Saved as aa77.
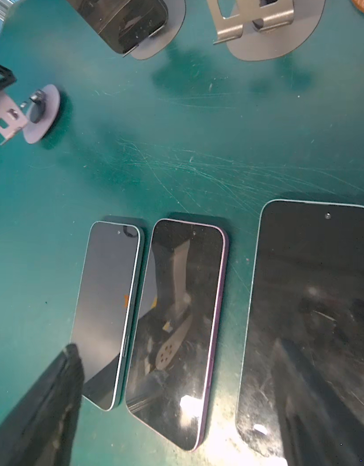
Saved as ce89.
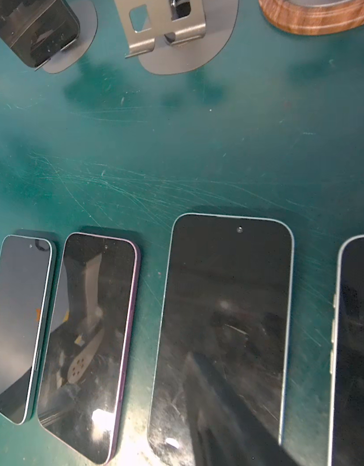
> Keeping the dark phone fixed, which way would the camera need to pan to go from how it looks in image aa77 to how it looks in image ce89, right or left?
Right.
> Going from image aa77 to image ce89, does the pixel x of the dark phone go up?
No.
